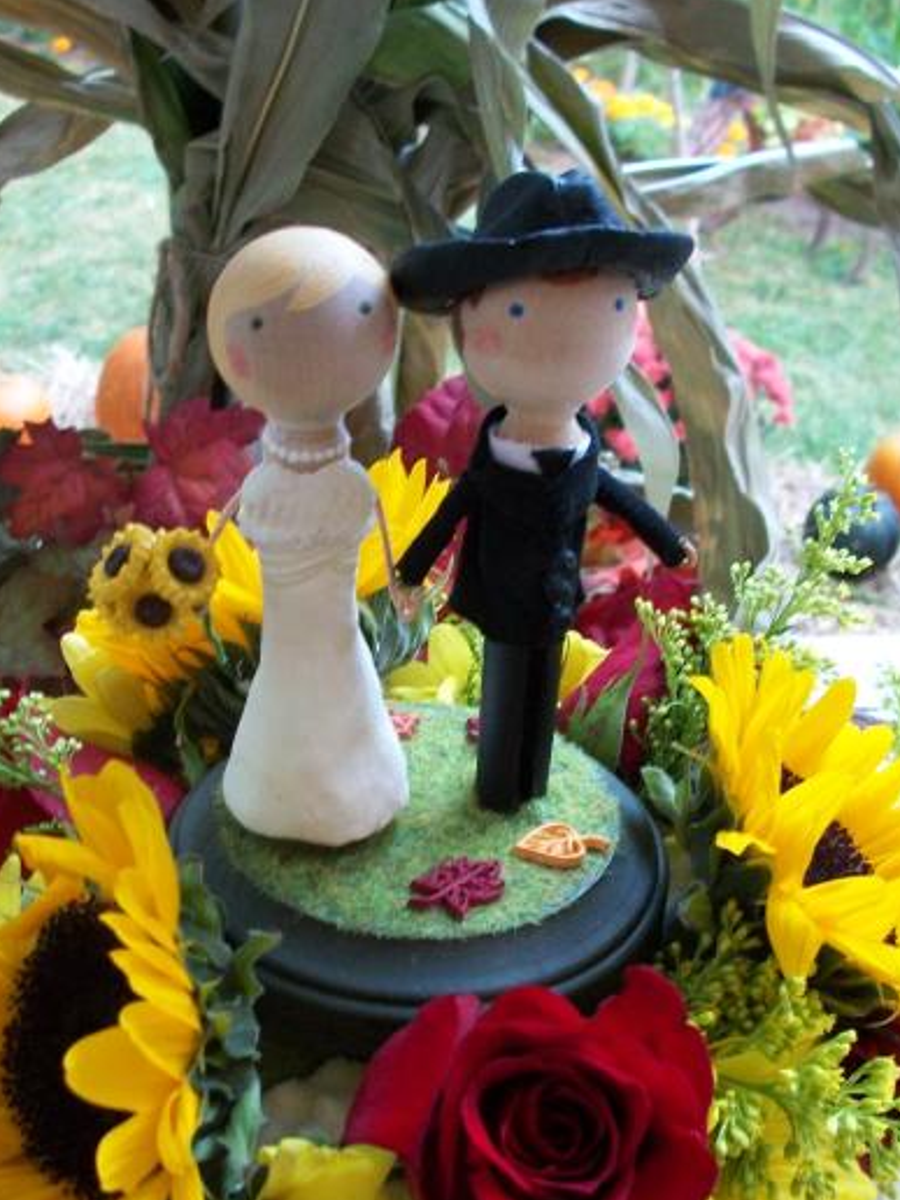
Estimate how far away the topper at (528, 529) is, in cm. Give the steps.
Edge pixels: (540, 173), (540, 798)
Real size ≈ 12.8 cm
Size in the image = 798 - 173 = 625 px
Focal length ≈ 1500 px
Distance from the camera = focal length × real size / size in the image = 1500 × 12.8 / 625 = 30.7 cm
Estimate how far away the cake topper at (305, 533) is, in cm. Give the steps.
Edge pixels: (301, 224), (313, 845)
Real size ≈ 12.6 cm
Size in the image = √((313 - 301)² + (845 - 224)²) = 621 px
Distance from the camera = focal length × real size / size in the image = 1500 × 12.6 / 621 = 30.4 cm
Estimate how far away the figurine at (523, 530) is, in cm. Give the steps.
Edge pixels: (539, 170), (539, 798)
Real size ≈ 12.9 cm
Size in the image = 798 - 170 = 628 px
Distance from the camera = focal length × real size / size in the image = 1500 × 12.9 / 628 = 30.8 cm
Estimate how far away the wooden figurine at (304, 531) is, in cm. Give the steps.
Edge pixels: (300, 226), (316, 843)
Real size ≈ 12.5 cm
Size in the image = √((316 - 300)² + (843 - 226)²) = 617 px
Distance from the camera = focal length × real size / size in the image = 1500 × 12.5 / 617 = 30.4 cm
